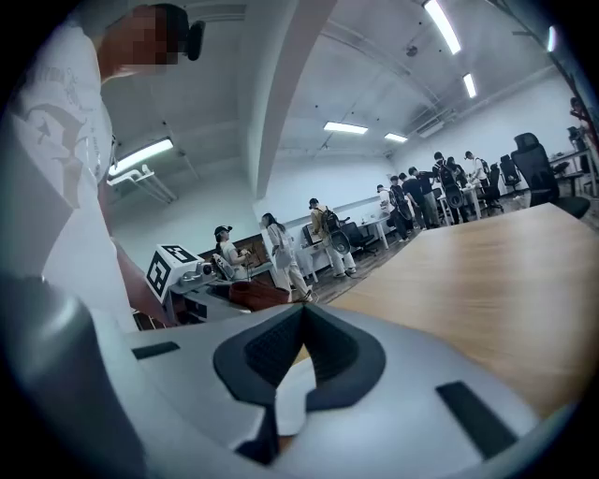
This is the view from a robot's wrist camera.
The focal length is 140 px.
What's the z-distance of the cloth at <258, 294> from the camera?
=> 0.18 m
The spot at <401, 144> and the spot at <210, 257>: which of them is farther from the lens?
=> the spot at <401, 144>
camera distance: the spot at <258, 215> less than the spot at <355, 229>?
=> yes
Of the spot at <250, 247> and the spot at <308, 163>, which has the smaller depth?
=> the spot at <250, 247>
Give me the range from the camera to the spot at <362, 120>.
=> 2.44 m
